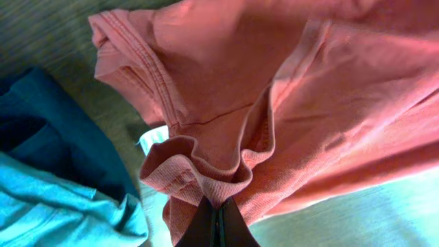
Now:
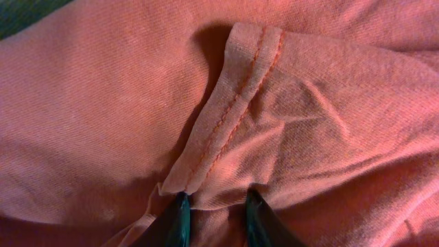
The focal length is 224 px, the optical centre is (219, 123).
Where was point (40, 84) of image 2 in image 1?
[210, 20]
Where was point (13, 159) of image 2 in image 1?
[187, 55]
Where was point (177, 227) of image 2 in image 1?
on the gripper
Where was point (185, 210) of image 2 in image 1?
on the gripper
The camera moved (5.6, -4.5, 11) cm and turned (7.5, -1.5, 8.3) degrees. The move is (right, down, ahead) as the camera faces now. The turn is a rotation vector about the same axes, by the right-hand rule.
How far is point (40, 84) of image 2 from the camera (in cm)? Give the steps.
In image 1: (210, 20)
Lens distortion: small
Without the rotation = (210, 20) rotated by (-7.5, 1.5, -8.3) degrees = (204, 56)
Shift in x = 204 - 40 = 164 px
Pixels from centre = 204 - 219 = -15 px
Depth = (focal length * move right - pixels from centre * move ahead) / shift = (224 * 5.6 - (-15) * 11) / 164 = (1254.4 - (-165)) / 164 = 1419.4 / 164 = 8.7 cm
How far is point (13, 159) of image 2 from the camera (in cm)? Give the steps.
In image 1: (187, 55)
Lens distortion: small
Without the rotation = (187, 55) rotated by (-7.5, 1.5, -8.3) degrees = (187, 91)
Shift in x = 187 - 13 = 174 px
Pixels from centre = 187 - 219 = -32 px
Depth = (focal length * move right - pixels from centre * move ahead) / shift = (224 * 5.6 - (-32) * 11) / 174 = (1254.4 - (-352)) / 174 = 1606.4 / 174 = 9.2 cm
